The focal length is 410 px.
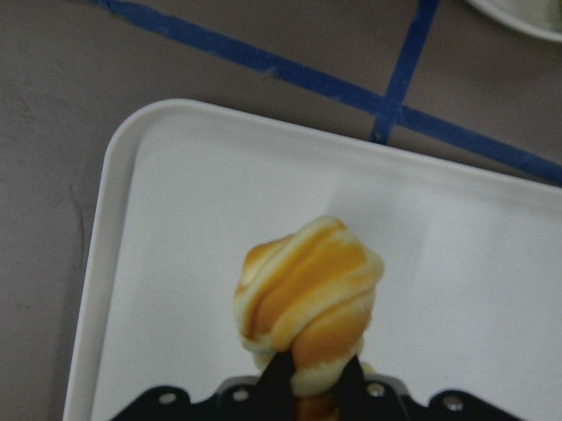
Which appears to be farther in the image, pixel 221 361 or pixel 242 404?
pixel 221 361

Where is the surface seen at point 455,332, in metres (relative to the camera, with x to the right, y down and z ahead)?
(0.095, 0.068, 0.226)

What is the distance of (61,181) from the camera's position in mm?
193

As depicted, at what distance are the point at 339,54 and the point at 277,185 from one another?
7.0 centimetres

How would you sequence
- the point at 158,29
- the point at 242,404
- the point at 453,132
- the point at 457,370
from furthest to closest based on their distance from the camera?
the point at 457,370 > the point at 453,132 > the point at 158,29 > the point at 242,404

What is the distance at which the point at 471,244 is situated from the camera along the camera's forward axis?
0.22 metres

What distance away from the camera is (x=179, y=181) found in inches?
7.74

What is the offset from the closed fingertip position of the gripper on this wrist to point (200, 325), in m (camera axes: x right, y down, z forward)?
(-0.054, 0.001, 0.049)

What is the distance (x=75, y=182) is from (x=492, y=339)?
0.771ft

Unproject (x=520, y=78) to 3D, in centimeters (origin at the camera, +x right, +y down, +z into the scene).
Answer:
(12.1, -6.8, 20.8)

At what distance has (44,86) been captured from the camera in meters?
0.18

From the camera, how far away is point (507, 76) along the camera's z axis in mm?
207

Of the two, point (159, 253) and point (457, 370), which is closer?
point (159, 253)

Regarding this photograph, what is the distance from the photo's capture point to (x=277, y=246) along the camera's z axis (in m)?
0.14

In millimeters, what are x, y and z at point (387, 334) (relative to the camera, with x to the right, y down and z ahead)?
(57, 67, 221)

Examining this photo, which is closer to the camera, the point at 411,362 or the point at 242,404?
the point at 242,404

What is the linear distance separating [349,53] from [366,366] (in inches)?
6.20

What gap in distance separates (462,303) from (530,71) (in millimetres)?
127

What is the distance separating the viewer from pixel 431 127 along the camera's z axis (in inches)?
8.17

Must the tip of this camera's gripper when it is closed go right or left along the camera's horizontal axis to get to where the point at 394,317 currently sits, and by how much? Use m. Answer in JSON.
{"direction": "right", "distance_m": 0.049}

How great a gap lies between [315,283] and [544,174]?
162 mm

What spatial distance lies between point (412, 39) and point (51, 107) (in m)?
0.17

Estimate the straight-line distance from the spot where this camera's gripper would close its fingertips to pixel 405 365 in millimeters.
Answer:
90

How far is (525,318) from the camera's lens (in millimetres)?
229

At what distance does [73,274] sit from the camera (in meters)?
0.20

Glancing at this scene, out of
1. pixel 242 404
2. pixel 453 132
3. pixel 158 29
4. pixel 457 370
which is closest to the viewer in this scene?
pixel 242 404

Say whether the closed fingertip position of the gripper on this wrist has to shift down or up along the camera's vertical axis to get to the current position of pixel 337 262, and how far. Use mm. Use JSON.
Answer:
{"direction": "up", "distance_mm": 40}
